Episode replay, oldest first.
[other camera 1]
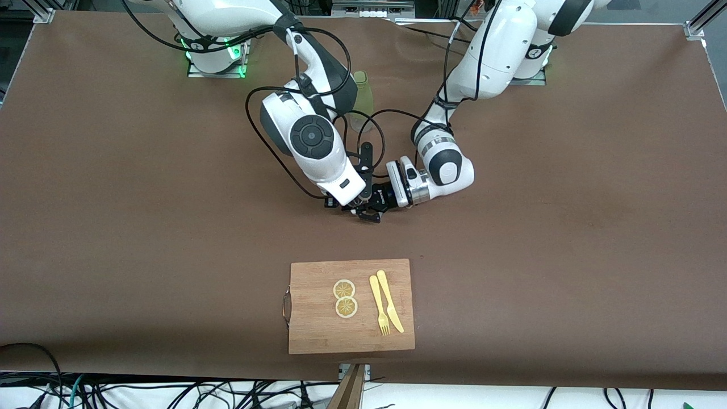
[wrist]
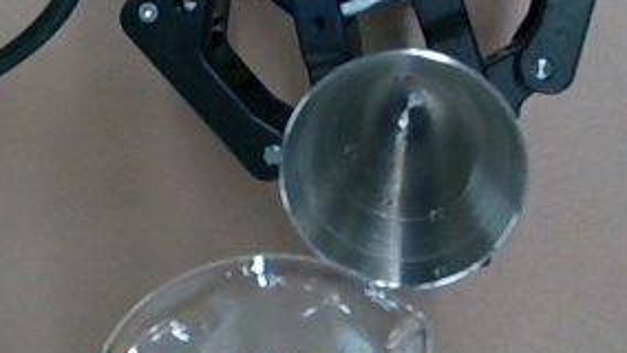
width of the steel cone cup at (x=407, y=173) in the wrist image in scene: 4.4 cm
